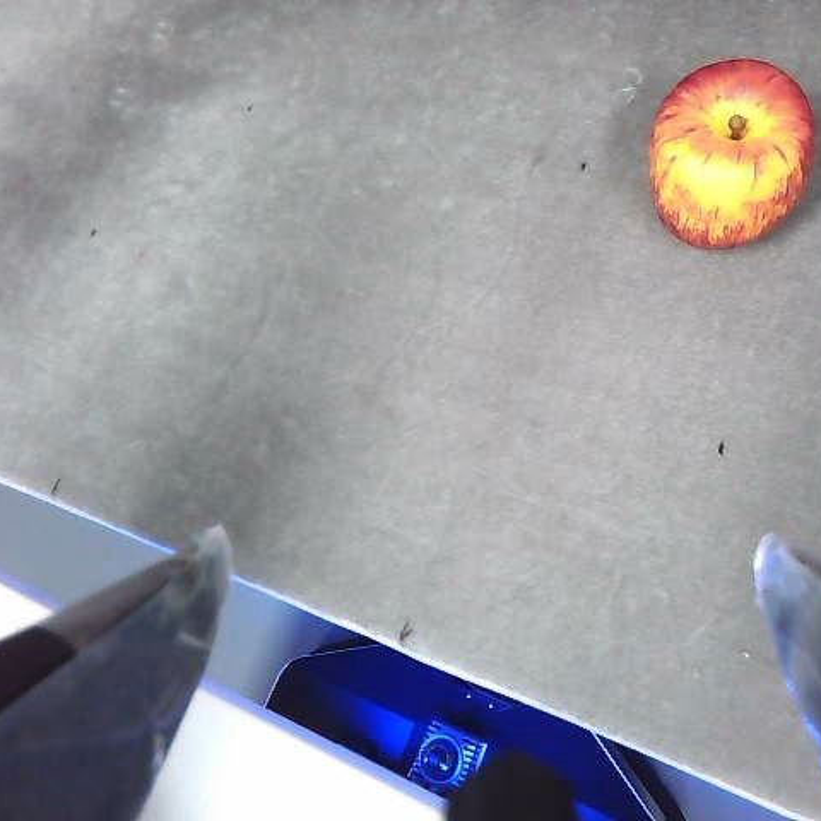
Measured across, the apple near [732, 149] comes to 6.4 cm.
